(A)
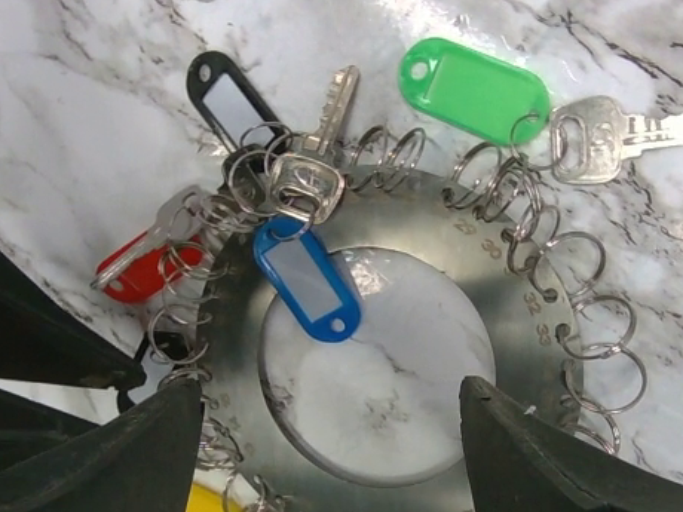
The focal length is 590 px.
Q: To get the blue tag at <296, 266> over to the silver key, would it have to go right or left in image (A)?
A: right
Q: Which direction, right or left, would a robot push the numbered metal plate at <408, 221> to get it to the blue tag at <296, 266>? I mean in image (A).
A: left
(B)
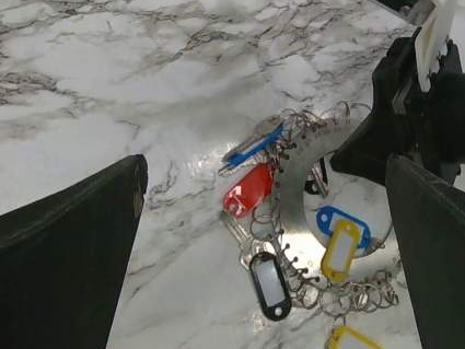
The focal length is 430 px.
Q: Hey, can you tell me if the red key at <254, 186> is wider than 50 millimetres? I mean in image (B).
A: no
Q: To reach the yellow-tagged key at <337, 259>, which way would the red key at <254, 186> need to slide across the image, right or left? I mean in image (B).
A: right
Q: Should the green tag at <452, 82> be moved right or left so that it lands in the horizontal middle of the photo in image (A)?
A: left
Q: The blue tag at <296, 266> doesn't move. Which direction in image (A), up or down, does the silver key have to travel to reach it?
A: down
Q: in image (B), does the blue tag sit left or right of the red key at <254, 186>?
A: right
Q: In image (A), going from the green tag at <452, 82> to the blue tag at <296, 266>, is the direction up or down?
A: down
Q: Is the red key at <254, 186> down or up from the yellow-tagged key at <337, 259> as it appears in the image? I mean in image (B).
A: up
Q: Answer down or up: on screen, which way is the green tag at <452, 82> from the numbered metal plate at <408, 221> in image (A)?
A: up
